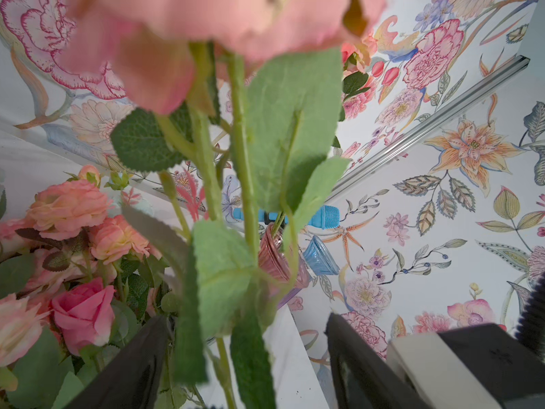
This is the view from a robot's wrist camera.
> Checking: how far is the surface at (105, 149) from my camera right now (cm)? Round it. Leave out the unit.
40
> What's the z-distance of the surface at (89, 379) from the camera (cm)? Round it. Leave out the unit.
19
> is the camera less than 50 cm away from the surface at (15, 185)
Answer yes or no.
yes
